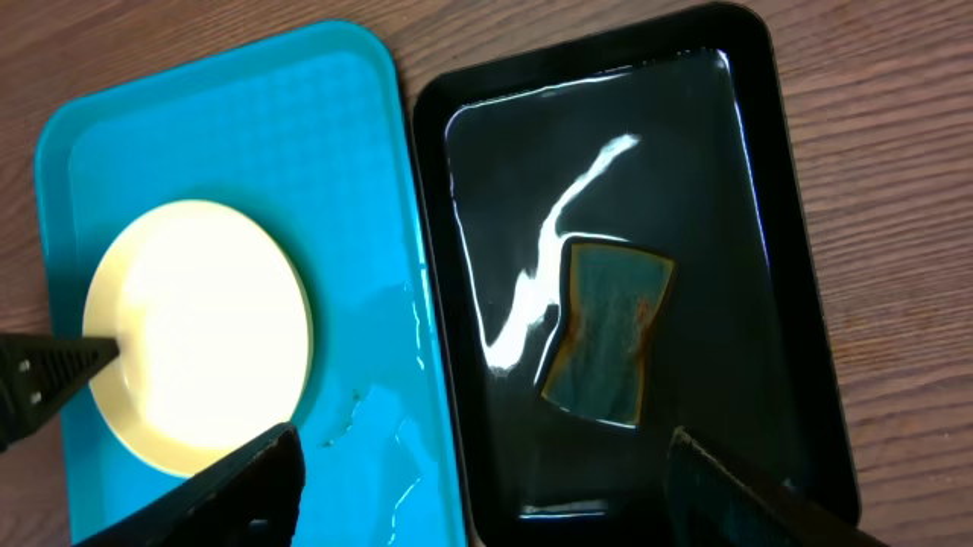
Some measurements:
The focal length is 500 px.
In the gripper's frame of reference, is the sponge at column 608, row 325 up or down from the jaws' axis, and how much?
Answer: 6.4 cm down
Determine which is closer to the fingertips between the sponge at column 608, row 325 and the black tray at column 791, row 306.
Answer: The sponge
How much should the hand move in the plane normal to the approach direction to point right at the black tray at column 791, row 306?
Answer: 16.0 cm to the right; 5.1 cm down
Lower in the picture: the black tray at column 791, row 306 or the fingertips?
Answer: The fingertips
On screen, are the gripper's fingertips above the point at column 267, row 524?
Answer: Yes
